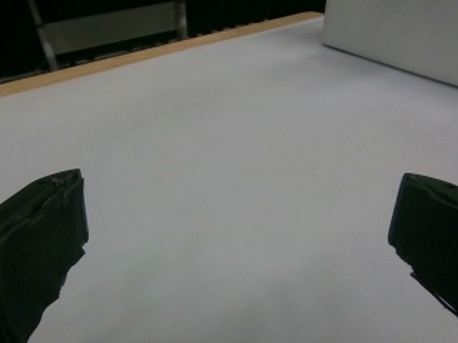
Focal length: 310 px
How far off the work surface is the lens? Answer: roughly 16.1 centimeters
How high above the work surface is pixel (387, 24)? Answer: roughly 5.0 centimeters
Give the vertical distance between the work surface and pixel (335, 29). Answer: roughly 2.9 centimeters
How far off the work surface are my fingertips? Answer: roughly 8.2 centimeters
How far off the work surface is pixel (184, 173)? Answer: roughly 0.0 centimeters
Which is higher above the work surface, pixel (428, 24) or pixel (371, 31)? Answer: pixel (428, 24)
